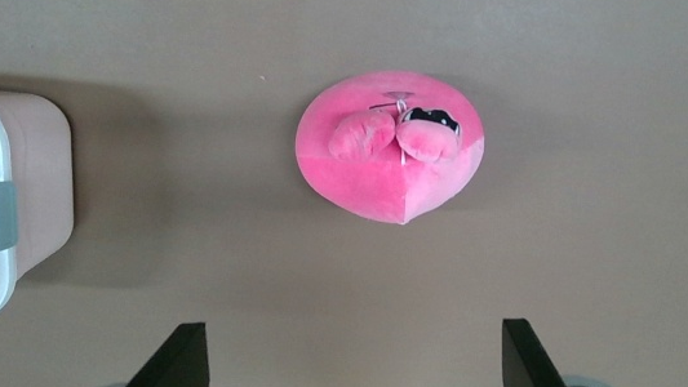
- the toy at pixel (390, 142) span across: 17 cm
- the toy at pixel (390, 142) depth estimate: 40 cm
